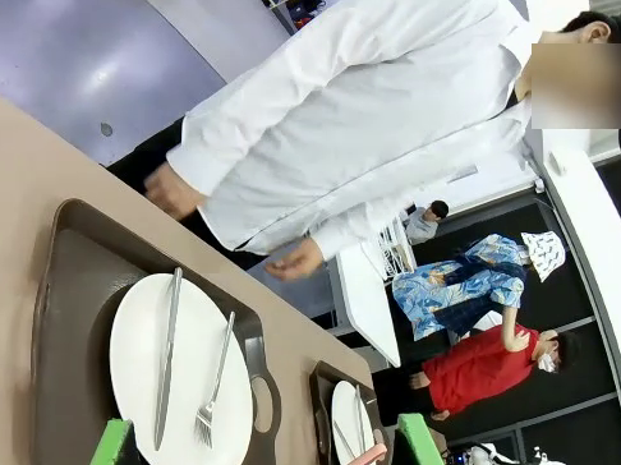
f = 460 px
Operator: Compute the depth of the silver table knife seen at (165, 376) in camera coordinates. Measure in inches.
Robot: 19.2 inches
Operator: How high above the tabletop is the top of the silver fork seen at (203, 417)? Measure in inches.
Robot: 0.6 inches
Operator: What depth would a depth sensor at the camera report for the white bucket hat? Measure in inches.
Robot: 71.7 inches
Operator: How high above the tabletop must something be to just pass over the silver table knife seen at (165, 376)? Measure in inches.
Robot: 1.1 inches
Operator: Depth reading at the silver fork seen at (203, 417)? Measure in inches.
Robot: 21.4 inches
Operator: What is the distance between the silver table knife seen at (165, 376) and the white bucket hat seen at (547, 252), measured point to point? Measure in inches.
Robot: 77.2 inches
